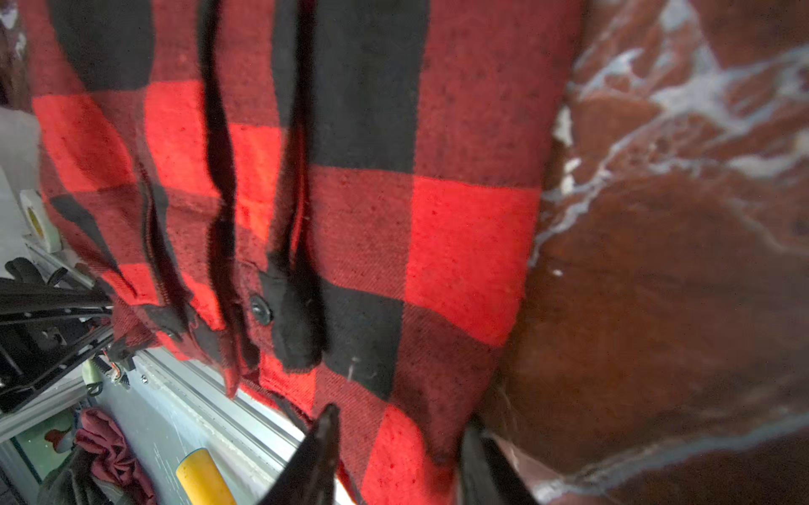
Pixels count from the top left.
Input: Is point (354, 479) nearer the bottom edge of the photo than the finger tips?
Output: yes
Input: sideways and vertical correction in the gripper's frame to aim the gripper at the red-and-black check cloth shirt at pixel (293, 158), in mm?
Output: 29 millimetres to the left / 73 millimetres up
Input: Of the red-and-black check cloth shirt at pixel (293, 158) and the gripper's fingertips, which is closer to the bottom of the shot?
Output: the gripper's fingertips
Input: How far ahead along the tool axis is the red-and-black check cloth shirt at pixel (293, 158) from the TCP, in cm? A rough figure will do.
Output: around 3 centimetres
